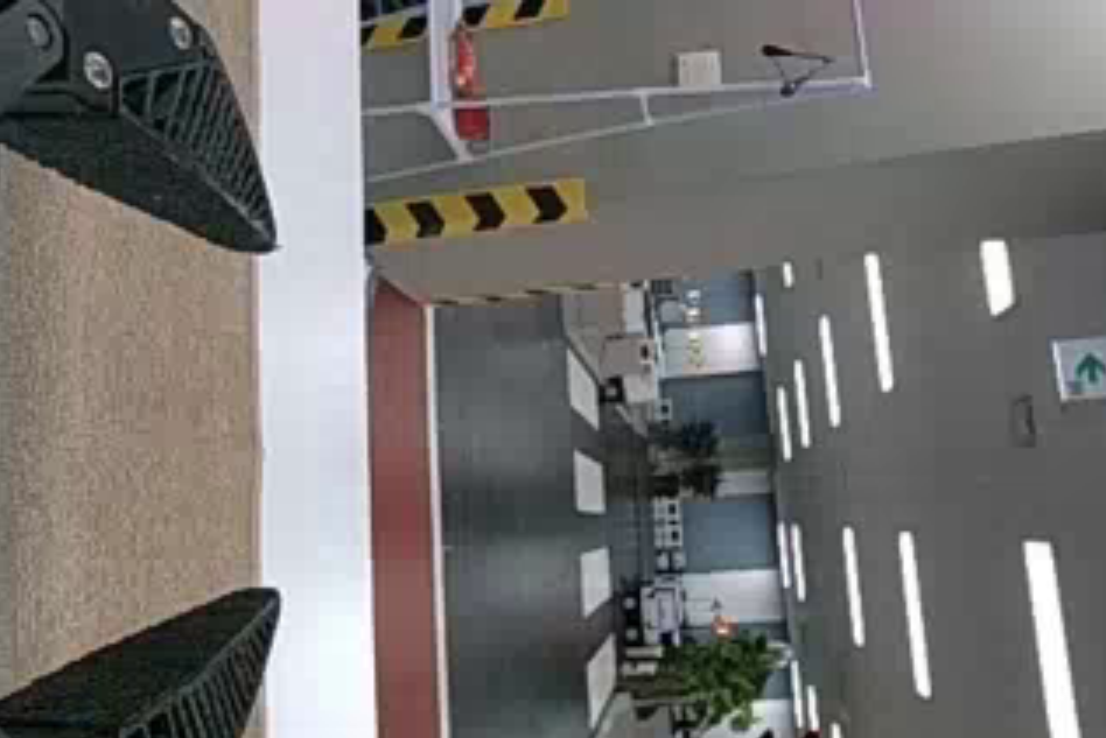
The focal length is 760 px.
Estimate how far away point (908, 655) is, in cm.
664.6
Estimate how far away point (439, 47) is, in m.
2.018
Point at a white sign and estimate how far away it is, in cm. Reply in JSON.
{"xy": [1090, 358], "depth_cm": 279.1}
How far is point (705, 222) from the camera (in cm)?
241.3
